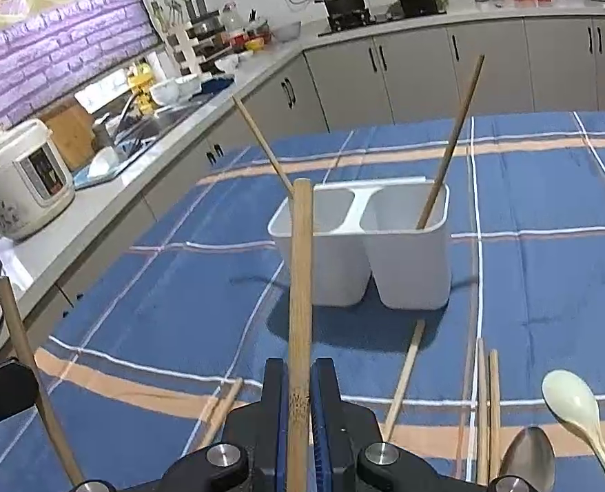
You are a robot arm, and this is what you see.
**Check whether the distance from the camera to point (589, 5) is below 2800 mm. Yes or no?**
Yes

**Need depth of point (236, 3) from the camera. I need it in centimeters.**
254.4 cm

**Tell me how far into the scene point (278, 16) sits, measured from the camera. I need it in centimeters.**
254.4 cm

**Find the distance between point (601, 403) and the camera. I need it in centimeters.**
23.3 cm

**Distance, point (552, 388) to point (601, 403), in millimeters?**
42 mm

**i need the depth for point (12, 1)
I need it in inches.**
43.1 in

